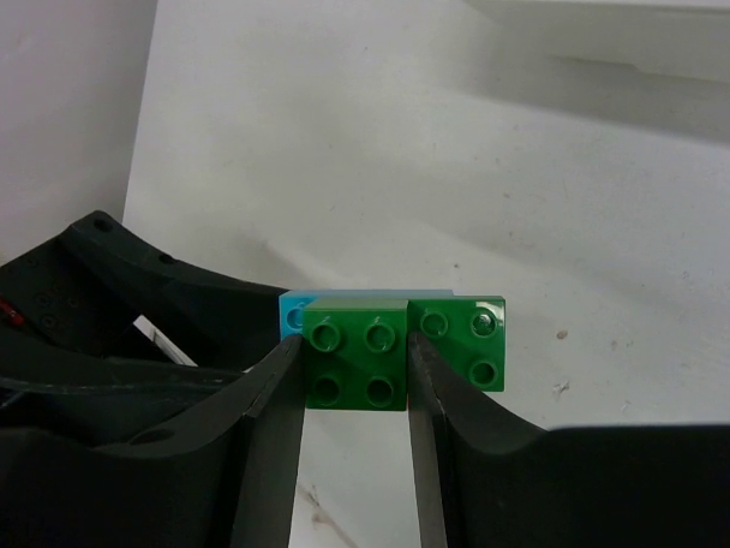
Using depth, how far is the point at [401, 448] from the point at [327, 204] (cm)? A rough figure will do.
18 centimetres
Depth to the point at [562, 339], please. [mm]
235 millimetres
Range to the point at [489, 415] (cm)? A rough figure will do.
8 centimetres
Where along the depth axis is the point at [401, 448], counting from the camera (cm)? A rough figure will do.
30 centimetres
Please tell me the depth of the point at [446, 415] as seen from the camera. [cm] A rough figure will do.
8 centimetres
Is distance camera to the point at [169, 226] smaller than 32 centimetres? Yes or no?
no
